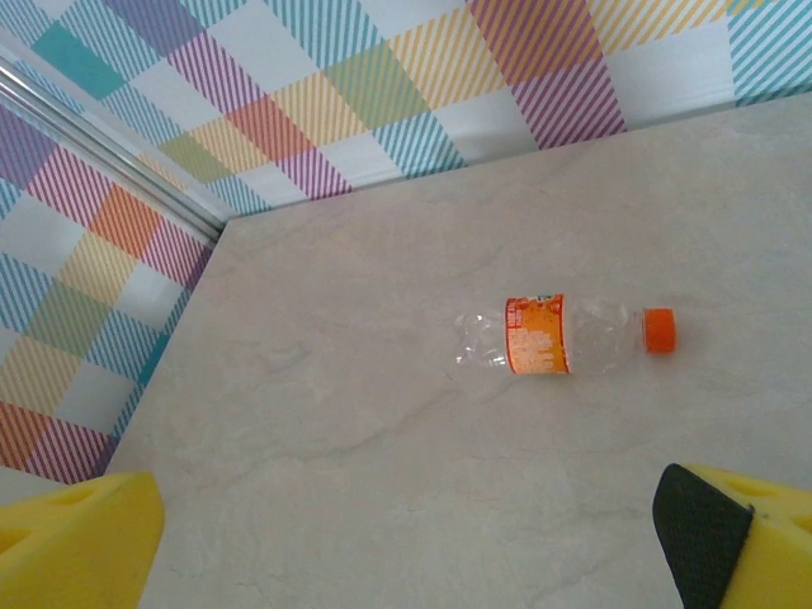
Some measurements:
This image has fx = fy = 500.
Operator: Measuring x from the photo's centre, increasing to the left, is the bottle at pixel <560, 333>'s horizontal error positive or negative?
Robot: negative
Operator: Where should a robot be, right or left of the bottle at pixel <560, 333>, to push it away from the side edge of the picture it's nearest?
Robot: right
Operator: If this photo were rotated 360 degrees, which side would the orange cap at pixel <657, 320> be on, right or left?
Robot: right
